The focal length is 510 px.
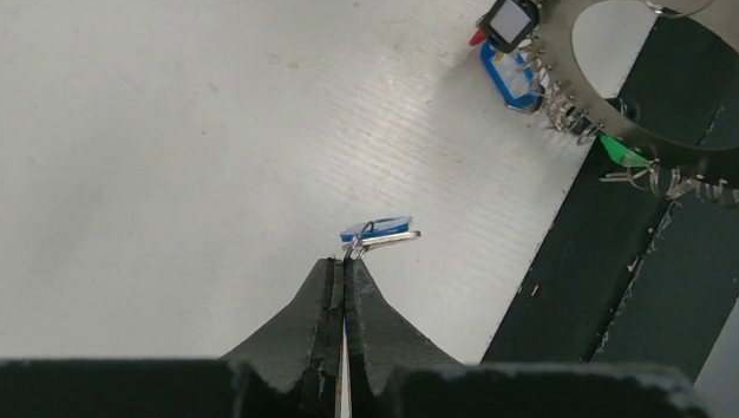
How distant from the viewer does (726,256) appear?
329 mm

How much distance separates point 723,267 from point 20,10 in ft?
1.551

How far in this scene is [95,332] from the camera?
1.032ft

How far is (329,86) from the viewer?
0.320 m

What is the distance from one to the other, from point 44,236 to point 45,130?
0.220 ft

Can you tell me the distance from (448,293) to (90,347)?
227 millimetres

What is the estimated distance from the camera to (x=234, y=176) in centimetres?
31.7

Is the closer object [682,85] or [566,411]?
[566,411]

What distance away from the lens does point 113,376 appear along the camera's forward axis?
3.3cm

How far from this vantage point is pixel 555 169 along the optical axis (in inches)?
12.82

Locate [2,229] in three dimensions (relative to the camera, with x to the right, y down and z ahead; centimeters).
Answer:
(-23.2, 1.3, 31.2)

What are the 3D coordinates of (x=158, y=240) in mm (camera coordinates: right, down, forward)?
(-132, 20, 316)

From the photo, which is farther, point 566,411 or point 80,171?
point 80,171

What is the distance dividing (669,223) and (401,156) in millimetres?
174

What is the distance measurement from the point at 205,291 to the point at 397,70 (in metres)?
0.182

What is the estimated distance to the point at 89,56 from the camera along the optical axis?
31.4 centimetres

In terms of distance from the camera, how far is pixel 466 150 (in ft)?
1.061

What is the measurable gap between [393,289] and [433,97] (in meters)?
0.123

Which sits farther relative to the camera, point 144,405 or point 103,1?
point 103,1

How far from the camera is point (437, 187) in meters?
0.323

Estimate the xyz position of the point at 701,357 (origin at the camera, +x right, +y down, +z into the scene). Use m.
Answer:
(0.210, 0.093, 0.328)
